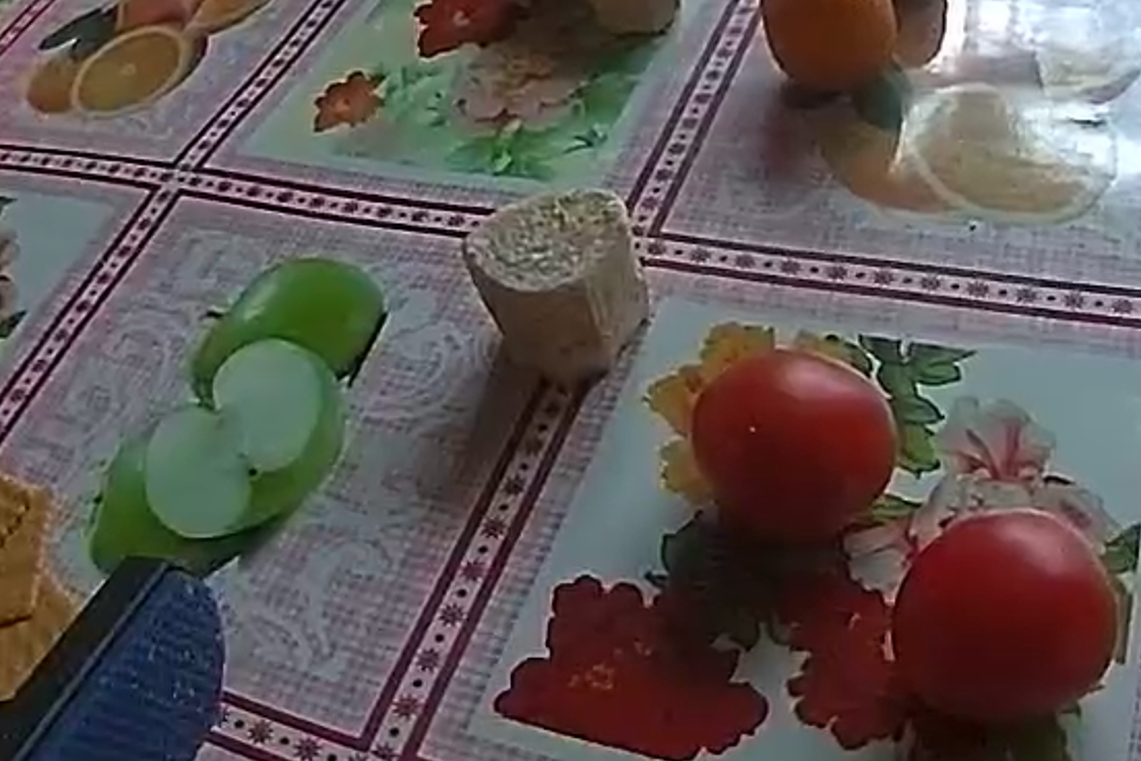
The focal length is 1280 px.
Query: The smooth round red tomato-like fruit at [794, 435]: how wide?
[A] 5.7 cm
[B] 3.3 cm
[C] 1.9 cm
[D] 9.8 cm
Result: [B]
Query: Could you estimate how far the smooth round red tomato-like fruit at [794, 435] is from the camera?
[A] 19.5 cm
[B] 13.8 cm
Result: [A]
